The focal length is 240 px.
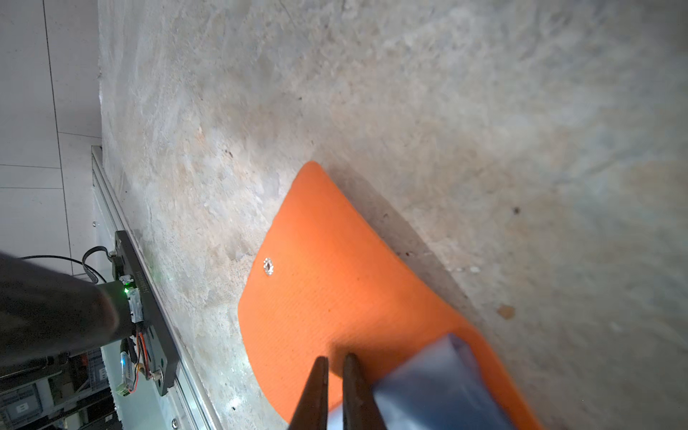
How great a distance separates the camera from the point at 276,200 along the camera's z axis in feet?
0.39

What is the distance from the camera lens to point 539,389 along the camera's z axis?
6.1 centimetres

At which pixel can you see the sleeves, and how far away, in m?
[439, 380], 0.065 m

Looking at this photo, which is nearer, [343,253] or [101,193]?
[343,253]

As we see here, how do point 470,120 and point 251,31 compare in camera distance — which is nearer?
point 470,120

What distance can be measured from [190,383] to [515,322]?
27.0 centimetres

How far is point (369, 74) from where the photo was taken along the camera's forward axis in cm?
8.1

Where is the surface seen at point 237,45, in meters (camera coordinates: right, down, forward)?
(-0.050, -0.092, 0.126)

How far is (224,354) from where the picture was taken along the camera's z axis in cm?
17.7

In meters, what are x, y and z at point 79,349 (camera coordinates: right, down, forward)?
(-0.216, 0.093, 0.205)

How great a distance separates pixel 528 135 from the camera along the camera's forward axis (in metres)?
0.06

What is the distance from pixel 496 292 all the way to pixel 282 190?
92 mm

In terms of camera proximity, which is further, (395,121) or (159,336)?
(159,336)

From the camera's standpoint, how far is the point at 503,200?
0.06 meters

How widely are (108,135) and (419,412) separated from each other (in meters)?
0.47

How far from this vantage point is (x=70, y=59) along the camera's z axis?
0.35 meters

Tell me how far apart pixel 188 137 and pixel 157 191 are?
0.297 ft

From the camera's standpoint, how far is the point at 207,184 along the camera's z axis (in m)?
0.17
